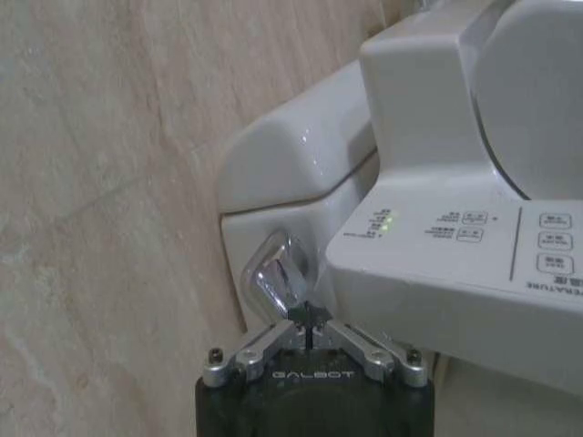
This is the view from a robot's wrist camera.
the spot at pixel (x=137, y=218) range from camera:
28.8 centimetres.
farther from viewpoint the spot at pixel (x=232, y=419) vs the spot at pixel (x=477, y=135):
The spot at pixel (x=477, y=135).
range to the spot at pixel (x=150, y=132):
30.7 centimetres.
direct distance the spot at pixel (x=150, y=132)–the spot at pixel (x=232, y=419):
27.1 centimetres.
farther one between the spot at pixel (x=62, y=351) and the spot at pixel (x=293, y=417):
The spot at pixel (x=62, y=351).
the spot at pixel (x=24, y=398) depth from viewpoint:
21.8 centimetres.
